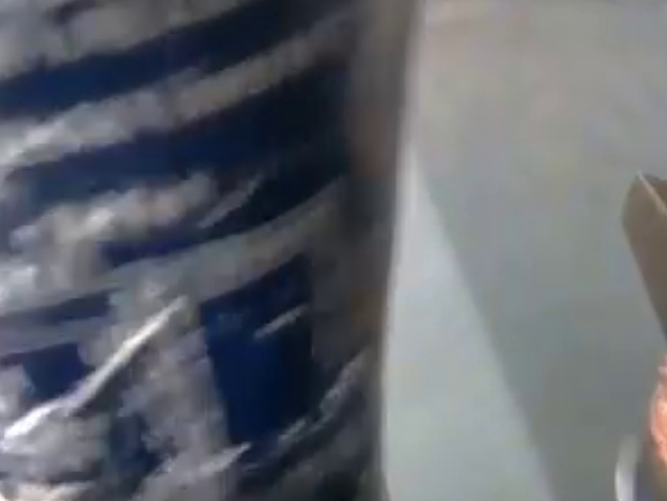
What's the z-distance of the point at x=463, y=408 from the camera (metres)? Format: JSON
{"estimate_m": 0.233}
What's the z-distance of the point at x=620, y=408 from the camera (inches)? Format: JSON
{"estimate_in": 8.9}
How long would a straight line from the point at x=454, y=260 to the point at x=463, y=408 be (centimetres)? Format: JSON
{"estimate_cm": 5.9}
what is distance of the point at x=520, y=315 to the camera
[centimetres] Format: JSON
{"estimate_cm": 25.3}
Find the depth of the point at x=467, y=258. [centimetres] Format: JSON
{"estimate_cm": 27.2}
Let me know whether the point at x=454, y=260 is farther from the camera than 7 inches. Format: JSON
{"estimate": true}
